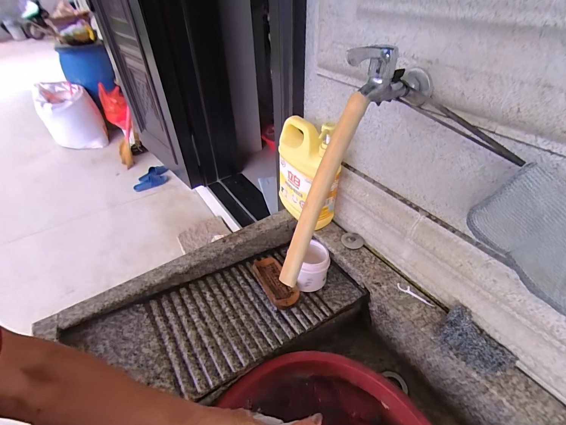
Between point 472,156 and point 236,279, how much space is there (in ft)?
1.624

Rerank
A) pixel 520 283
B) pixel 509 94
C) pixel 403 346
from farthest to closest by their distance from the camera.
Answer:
pixel 403 346
pixel 520 283
pixel 509 94

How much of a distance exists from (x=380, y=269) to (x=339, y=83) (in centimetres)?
36.1

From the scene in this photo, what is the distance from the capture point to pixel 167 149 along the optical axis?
1.710 meters

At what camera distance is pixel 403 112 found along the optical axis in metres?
0.423

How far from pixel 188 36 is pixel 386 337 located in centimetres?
123.6

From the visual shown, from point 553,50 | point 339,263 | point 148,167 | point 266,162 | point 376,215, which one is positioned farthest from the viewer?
point 148,167

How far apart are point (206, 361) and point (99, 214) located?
1.805 m

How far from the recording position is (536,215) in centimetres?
26.9

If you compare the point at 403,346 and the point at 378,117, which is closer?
the point at 378,117

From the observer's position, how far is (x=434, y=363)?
1.770 ft

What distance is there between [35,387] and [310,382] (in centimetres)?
39.8

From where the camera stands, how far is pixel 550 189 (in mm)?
257

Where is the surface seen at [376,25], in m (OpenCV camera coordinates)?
(0.128, -0.254, 0.384)

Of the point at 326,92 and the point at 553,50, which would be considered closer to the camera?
the point at 553,50

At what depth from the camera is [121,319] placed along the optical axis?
525 millimetres

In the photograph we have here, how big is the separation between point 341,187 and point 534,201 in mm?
341

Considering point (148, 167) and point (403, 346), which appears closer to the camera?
point (403, 346)

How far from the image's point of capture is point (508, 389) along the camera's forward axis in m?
0.392

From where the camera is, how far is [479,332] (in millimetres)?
427

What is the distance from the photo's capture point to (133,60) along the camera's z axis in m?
1.416

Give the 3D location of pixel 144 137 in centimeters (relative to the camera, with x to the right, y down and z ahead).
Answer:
(-96.4, -52.1, 196.2)

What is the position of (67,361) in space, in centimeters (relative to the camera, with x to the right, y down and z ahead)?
(-22.9, 15.9, 30.0)
